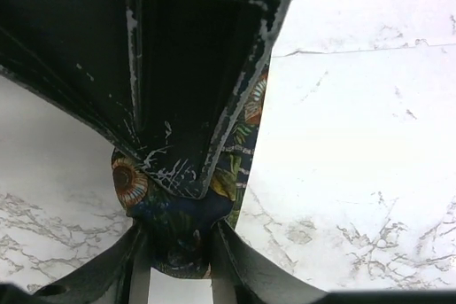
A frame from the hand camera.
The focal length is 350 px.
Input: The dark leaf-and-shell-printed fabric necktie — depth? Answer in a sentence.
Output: Looking through the camera, the dark leaf-and-shell-printed fabric necktie is about 12.4 cm away.
